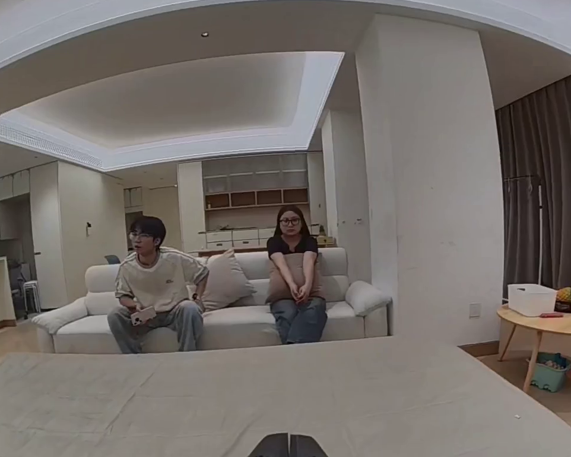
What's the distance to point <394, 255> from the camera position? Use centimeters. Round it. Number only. 201
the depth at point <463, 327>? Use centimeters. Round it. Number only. 199
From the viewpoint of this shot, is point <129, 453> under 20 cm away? No
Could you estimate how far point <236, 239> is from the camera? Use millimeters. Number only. 6035
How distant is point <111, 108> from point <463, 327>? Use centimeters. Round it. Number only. 445
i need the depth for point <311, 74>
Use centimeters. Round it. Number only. 351
